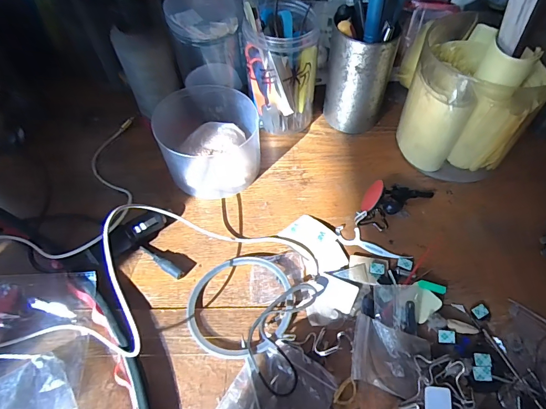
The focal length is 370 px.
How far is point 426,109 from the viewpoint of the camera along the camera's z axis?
1.124 feet

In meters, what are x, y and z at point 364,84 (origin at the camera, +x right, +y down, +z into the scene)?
(0.096, -0.123, 0.378)

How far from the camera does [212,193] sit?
1.254 ft

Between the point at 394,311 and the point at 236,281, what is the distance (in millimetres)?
136

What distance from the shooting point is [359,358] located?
26.2cm

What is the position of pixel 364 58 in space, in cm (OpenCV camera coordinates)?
(9.0, -14.0, 35.4)

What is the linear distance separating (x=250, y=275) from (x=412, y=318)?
0.462ft

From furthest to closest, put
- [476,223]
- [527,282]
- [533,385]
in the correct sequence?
[476,223] > [527,282] > [533,385]

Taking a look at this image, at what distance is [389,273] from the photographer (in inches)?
12.50

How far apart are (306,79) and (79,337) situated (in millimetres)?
300

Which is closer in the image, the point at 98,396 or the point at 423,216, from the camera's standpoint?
the point at 98,396

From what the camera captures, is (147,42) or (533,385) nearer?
(533,385)

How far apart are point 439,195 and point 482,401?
0.649 feet

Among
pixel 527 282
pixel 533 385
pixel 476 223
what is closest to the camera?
pixel 533 385

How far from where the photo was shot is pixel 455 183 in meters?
0.383

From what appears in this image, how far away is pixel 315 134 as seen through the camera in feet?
1.419

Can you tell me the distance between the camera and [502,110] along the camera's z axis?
32.6 centimetres

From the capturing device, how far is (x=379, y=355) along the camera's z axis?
273 millimetres

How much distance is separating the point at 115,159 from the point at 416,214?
31.7 cm

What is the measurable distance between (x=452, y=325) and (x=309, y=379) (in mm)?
125

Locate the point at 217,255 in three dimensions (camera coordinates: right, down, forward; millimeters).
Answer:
(-48, 47, 344)

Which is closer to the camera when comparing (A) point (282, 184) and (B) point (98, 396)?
(B) point (98, 396)

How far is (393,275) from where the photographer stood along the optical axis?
314 mm
